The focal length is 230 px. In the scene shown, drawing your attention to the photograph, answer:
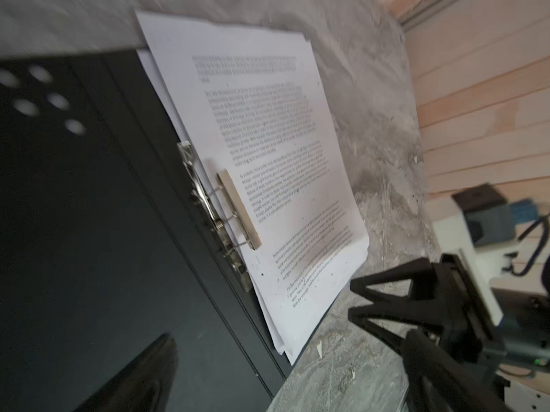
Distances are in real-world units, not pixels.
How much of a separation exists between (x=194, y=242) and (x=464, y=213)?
0.20 m

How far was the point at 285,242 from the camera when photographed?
0.843 ft

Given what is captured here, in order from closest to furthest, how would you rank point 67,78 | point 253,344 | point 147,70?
point 67,78 → point 147,70 → point 253,344

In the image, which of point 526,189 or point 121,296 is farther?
point 526,189

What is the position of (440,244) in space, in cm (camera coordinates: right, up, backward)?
(11.3, -2.5, -15.0)

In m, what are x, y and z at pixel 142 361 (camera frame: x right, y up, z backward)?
(-0.044, -0.048, -0.079)

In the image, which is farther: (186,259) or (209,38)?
(209,38)

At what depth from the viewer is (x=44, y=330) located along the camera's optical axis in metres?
0.14

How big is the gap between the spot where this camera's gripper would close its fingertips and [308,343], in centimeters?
20.5

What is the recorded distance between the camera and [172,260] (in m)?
0.18

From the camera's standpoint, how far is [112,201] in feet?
0.53

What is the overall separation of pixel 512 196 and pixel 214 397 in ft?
2.52

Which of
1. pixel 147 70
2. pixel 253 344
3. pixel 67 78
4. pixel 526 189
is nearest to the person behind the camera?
pixel 67 78

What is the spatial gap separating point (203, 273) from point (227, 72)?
17.7 cm

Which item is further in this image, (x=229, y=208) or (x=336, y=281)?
(x=336, y=281)

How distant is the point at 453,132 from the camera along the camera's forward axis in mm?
604

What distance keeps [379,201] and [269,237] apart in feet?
0.88

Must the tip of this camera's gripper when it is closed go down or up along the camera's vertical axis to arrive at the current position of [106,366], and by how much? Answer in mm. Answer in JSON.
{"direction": "down", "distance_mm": 42}

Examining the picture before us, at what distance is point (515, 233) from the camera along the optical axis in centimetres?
13.8

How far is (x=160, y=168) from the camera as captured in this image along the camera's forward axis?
18.3 centimetres

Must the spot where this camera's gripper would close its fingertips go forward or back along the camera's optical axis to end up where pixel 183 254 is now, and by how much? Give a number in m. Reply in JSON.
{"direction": "forward", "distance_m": 0.094}

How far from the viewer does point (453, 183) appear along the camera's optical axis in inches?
24.90

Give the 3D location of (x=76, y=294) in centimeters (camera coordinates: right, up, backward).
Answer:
(-11.9, -5.0, -14.6)

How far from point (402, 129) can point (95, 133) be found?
567mm

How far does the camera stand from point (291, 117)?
0.28m

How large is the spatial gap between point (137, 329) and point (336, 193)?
0.26 meters

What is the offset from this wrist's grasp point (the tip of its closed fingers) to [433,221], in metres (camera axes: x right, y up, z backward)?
(0.103, 0.043, -0.058)
